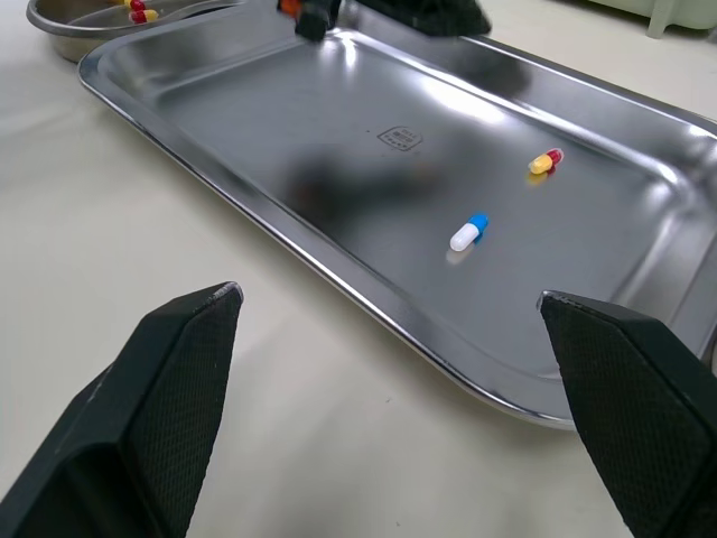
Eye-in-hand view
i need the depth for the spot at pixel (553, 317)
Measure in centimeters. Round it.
10
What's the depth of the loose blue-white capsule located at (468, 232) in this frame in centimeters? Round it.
18
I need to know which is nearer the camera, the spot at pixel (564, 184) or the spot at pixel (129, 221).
spot at pixel (129, 221)
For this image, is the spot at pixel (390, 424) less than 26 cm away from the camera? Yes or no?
Yes.
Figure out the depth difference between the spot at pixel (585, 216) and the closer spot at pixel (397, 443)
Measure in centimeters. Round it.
8
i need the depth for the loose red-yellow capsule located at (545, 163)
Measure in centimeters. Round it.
22
